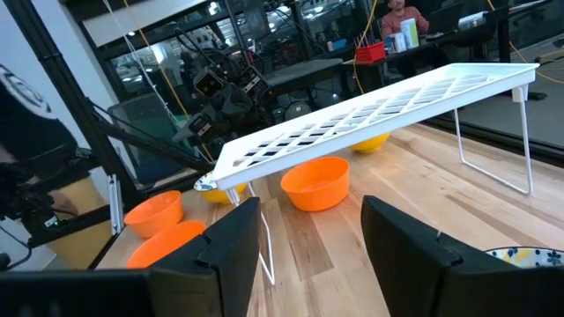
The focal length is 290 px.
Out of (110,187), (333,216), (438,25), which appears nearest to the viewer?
(333,216)

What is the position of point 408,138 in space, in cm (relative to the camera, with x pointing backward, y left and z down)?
(-59.7, -25.2, -4.3)

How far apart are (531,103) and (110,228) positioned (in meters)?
3.283

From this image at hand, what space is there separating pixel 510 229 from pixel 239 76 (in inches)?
19.05

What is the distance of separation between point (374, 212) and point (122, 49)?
3.699 metres

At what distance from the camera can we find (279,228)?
1.479ft

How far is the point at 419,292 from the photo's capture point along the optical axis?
6.7 cm

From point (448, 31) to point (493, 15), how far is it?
375mm

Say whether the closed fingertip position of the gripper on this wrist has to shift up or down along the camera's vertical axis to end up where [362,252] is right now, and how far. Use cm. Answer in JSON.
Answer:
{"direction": "down", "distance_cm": 9.4}

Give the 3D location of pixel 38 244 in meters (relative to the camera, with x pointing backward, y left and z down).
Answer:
(-0.745, 0.657, 0.224)

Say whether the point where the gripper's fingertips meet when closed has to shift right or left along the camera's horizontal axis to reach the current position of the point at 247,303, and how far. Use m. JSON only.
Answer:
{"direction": "left", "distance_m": 0.022}

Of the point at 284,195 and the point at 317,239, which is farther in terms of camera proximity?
the point at 284,195

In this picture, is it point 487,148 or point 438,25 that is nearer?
point 487,148

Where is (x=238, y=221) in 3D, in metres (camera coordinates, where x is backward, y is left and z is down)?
(-0.082, 0.014, 0.018)

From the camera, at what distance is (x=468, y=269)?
56 mm

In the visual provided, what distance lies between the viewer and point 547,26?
3.256 metres

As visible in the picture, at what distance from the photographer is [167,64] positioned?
3.159 meters

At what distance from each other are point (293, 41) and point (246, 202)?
180.1cm

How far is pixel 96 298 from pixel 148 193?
0.812m

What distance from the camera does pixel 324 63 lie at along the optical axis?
1331 millimetres

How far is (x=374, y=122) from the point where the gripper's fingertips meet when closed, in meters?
0.200

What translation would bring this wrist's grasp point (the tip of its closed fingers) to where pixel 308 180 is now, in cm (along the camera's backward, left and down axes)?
(-41.4, -2.8, 1.9)

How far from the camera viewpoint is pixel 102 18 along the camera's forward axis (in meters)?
2.903

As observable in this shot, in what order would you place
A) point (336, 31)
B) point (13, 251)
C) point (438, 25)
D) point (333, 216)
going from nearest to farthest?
point (333, 216) → point (13, 251) → point (438, 25) → point (336, 31)

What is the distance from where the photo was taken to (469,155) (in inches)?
18.14

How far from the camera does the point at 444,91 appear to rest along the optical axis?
316 mm

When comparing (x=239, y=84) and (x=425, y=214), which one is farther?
(x=239, y=84)
